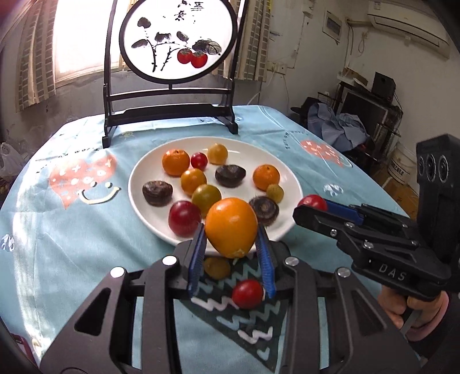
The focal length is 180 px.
Camera-to-yellow-green fruit at x=275, y=192 range?
Answer:
25.3 centimetres
Width across the orange tomato at x=230, y=225, please.
Answer:
3.4 centimetres
Estimate the distance between the camera and the white plate.
Answer:
35.2 centimetres
How far do you reckon the orange tomato at x=230, y=225 is from the yellow-green fruit at x=275, y=192?
Answer:
16.5 centimetres
Give the depth of the orange tomato at x=230, y=225 relative to the camera.
Answer:
10.2 centimetres
